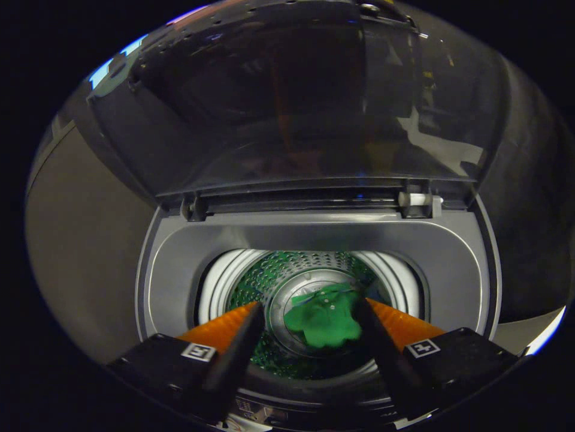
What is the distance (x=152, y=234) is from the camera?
23.7 centimetres

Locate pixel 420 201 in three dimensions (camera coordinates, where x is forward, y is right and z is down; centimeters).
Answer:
(15.9, 13.1, -1.7)

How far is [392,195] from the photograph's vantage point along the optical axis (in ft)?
0.59

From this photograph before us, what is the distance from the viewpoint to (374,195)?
18.8 centimetres

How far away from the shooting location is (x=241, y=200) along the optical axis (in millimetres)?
227

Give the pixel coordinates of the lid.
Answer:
(307, 108)

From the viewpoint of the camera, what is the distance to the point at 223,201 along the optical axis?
0.23 meters

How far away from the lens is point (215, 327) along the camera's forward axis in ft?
0.33

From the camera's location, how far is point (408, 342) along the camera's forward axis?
66mm

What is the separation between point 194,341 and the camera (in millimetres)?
79

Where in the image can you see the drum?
[259, 282]

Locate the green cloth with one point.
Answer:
(322, 321)

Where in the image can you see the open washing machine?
(316, 240)
